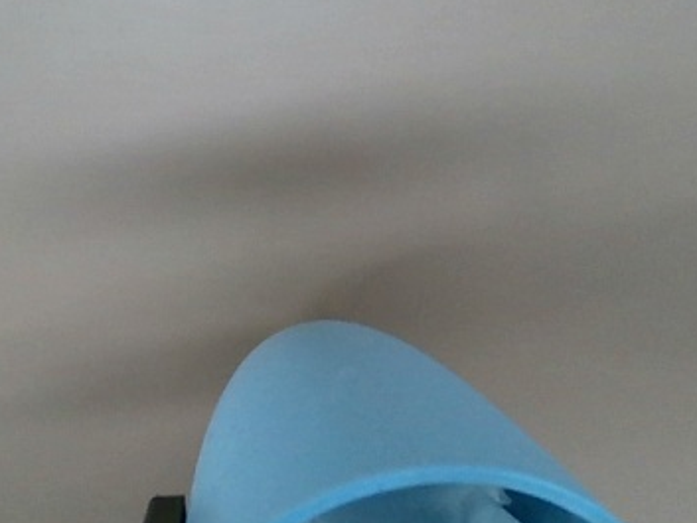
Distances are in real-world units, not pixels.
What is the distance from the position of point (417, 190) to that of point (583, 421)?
0.419 ft

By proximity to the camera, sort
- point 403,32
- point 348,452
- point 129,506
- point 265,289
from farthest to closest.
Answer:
point 129,506 > point 265,289 > point 403,32 > point 348,452

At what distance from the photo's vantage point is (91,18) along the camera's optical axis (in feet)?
0.900

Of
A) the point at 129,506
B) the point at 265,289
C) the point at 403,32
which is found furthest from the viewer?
the point at 129,506

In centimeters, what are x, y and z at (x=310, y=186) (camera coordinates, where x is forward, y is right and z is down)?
(30.3, -1.5, -3.0)

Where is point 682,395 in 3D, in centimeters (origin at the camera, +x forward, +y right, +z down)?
(35.0, 14.1, 5.7)

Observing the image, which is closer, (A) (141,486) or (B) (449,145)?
(B) (449,145)

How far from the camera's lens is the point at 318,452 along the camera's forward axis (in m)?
0.140

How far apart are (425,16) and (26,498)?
0.867ft

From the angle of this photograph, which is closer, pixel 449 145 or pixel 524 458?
pixel 524 458

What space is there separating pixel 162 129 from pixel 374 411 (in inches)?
6.74

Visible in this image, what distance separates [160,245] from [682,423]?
0.778ft

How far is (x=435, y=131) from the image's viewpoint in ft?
0.996

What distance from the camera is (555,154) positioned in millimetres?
312

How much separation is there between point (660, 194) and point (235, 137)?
17.0cm

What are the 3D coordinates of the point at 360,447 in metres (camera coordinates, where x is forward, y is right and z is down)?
(0.138, 0.002, 0.033)

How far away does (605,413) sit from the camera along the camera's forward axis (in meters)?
0.348

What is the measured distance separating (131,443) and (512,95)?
8.38 inches

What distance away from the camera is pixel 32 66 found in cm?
27.6

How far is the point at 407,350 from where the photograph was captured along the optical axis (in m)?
0.241

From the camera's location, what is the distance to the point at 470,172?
310 mm

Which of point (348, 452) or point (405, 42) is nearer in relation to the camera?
point (348, 452)

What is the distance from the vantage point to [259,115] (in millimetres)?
293
